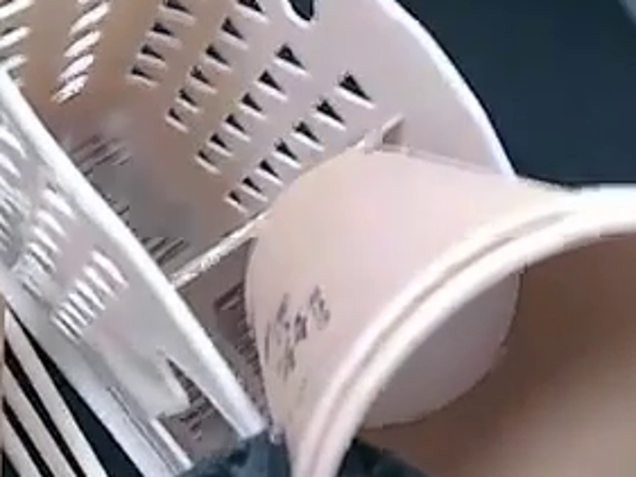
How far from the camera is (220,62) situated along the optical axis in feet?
0.919

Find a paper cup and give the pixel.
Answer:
(609, 380)

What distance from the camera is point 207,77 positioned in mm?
290

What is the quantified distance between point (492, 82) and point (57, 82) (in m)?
0.173

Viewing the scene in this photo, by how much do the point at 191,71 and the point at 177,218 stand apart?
59 mm

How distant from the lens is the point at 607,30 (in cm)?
41.5

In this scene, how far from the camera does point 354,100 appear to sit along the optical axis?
24.5cm

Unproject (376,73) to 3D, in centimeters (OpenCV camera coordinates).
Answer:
(1.3, -3.7, 23.2)

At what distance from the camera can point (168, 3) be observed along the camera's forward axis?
0.908 feet

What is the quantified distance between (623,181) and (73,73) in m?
0.219

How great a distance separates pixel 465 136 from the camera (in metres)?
0.222

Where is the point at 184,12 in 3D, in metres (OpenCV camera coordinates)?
(-0.035, -0.059, 0.274)

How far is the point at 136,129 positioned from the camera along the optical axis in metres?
0.330

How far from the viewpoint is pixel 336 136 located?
25.8cm
